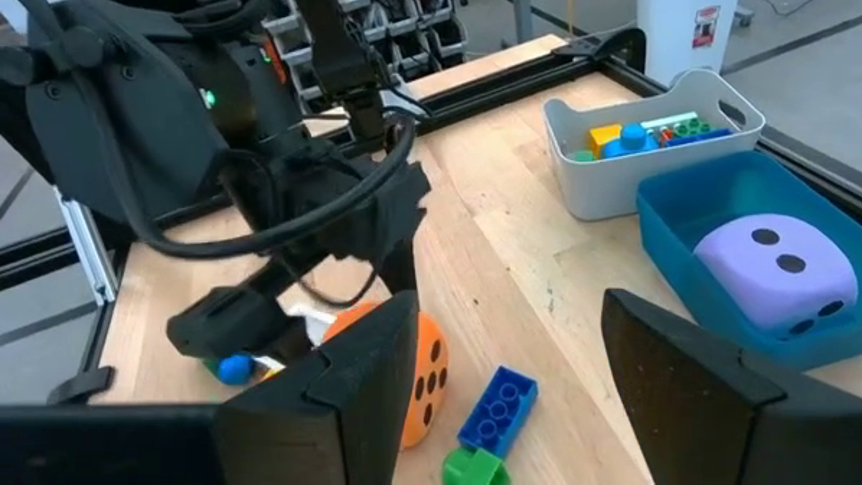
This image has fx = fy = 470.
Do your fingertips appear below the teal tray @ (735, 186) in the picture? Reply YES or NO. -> YES
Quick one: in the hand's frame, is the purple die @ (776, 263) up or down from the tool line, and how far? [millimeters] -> down 77 mm
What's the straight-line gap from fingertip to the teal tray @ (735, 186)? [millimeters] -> 424 mm
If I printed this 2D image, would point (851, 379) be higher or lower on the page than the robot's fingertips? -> lower
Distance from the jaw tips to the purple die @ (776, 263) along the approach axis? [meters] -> 0.188 m
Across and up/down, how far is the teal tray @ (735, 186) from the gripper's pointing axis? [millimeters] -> right 252 mm and down 64 mm
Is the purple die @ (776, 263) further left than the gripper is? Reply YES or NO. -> NO
